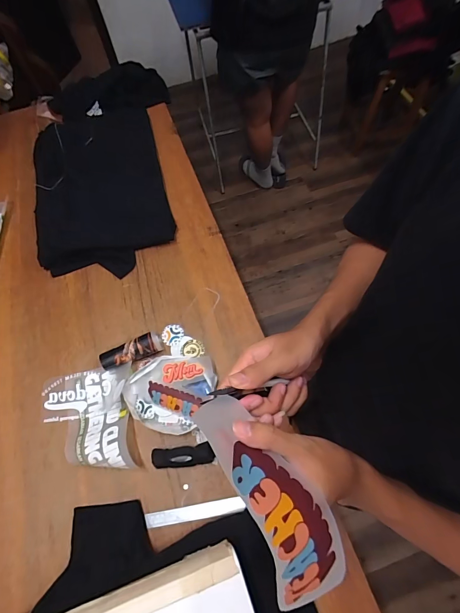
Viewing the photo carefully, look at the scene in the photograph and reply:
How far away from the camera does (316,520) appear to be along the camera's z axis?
0.242 m

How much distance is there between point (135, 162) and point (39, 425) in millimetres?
781

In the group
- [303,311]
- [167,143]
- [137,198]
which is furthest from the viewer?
[303,311]

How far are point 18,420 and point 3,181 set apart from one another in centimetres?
77.1

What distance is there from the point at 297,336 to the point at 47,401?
0.687m

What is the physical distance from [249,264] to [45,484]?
1360 mm

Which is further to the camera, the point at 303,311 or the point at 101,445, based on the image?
the point at 303,311

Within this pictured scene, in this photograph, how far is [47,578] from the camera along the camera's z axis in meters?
0.628

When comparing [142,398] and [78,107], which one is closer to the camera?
[142,398]

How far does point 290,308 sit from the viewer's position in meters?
1.690

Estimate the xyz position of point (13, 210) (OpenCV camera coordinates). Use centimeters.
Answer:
(-66.2, -29.4, 100.1)

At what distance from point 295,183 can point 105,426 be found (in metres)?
1.822

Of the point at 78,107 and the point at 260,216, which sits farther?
the point at 260,216

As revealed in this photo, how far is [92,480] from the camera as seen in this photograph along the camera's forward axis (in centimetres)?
69.6

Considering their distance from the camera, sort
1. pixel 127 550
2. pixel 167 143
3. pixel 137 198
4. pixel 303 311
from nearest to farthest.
pixel 127 550, pixel 137 198, pixel 167 143, pixel 303 311

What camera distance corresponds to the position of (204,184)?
202.2 cm

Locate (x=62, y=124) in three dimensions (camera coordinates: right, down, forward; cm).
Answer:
(-53.9, -58.6, 105.4)

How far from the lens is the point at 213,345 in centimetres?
80.4

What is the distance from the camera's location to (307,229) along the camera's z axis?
6.191 feet

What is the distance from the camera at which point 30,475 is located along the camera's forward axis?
705mm

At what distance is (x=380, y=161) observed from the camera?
207.6 centimetres

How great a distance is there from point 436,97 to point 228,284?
171.2 cm

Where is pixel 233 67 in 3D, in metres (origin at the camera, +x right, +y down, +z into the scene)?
(0.012, -0.923, 1.263)
